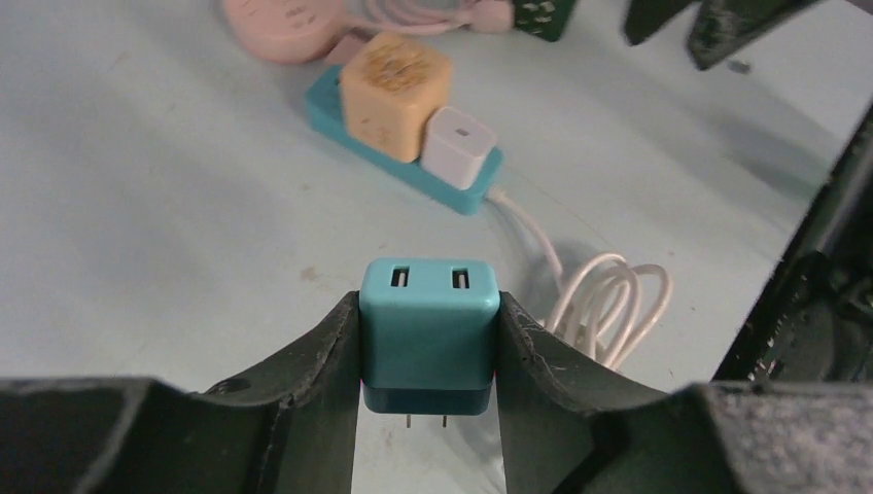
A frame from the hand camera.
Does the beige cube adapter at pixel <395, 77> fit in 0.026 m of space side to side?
no
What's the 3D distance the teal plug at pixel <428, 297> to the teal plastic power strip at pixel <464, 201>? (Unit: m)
around 0.214 m
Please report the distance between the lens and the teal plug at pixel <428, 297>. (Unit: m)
around 0.121 m
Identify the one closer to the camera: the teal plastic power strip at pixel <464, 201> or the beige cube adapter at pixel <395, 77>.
the beige cube adapter
